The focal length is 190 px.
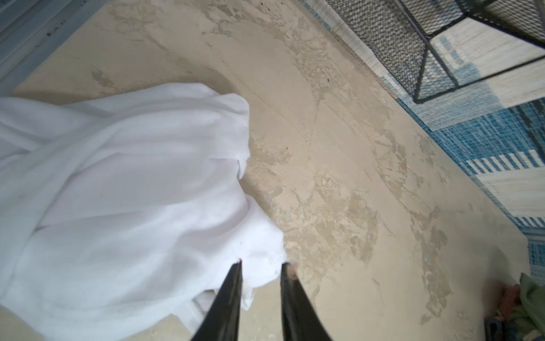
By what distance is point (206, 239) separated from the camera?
0.14 meters

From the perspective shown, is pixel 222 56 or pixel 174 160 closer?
pixel 174 160

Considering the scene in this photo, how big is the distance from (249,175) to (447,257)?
441 millimetres

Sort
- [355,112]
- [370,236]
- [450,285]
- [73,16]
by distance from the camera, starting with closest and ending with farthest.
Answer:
[73,16], [370,236], [355,112], [450,285]

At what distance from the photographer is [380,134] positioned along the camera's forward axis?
1.133 feet

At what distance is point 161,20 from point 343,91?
0.27 meters

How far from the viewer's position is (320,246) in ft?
0.82

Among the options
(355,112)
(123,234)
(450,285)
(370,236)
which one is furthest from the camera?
(450,285)

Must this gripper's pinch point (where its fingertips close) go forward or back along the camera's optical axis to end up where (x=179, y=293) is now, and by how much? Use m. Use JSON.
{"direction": "forward", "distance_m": 0.040}

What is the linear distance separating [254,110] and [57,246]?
19.8cm

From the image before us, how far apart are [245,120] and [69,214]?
132mm

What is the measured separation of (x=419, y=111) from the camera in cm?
42.1

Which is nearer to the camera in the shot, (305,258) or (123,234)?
(123,234)

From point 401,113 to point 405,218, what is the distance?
19.7 cm

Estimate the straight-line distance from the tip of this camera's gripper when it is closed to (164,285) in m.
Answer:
0.08

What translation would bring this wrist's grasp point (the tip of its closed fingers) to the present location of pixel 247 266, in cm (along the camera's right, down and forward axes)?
(-1.2, 3.2, 7.3)

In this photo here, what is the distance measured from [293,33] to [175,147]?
0.26 metres

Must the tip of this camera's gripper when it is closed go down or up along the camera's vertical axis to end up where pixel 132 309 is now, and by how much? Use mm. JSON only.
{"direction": "down", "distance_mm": 34}

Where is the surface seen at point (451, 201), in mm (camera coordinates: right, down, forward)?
(415, 75, 419)

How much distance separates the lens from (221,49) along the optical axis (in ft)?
0.76

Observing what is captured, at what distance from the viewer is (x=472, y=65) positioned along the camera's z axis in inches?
12.56

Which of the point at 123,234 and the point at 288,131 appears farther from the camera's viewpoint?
the point at 288,131

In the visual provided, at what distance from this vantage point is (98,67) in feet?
0.57

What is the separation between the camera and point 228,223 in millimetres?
154

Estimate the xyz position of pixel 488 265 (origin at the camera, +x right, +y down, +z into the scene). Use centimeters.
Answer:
(52.9, 22.0, 44.7)

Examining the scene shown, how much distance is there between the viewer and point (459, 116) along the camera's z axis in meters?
0.40

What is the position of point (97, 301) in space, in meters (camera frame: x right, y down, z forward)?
(-0.095, 0.074, 0.110)
